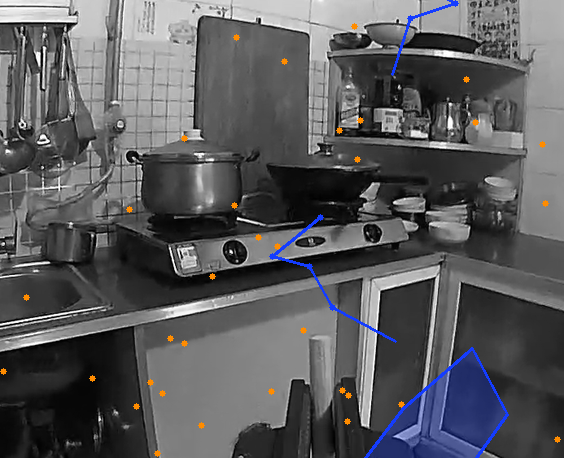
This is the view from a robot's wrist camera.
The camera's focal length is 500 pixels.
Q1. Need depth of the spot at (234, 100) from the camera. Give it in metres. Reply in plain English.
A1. 1.56 metres, roughly.

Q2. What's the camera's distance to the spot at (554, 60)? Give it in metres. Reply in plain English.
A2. Depth: 1.59 metres.

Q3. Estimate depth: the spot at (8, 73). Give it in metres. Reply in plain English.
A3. 1.12 metres or so.

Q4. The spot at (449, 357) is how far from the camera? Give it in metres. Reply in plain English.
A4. Roughly 1.41 metres.

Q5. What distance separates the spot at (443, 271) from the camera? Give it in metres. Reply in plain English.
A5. Estimated at 1.40 metres.

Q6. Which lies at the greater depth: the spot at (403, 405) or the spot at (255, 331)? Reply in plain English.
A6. The spot at (403, 405) is deeper.

